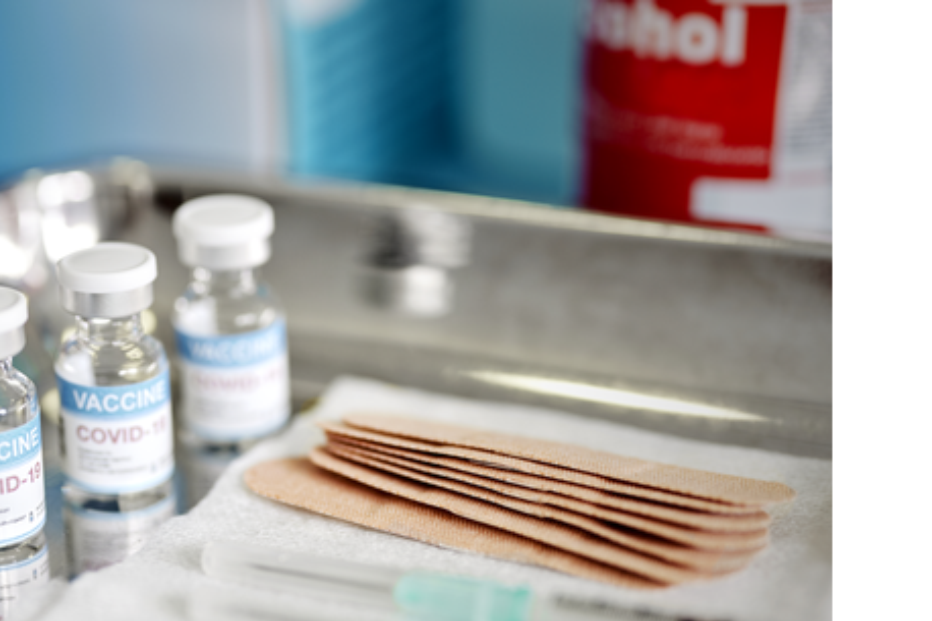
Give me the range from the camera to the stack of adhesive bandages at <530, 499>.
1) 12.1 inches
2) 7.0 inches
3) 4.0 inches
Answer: 1) 12.1 inches
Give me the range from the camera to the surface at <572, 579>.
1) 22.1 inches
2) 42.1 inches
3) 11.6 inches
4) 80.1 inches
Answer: 3) 11.6 inches
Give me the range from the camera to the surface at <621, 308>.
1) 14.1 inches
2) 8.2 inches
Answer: 1) 14.1 inches
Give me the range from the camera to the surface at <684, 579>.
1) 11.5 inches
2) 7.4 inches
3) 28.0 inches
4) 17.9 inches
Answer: 1) 11.5 inches
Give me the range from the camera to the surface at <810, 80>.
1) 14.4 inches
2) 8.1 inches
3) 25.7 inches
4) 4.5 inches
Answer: 1) 14.4 inches
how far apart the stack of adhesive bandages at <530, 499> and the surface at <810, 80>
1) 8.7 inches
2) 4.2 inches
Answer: 2) 4.2 inches
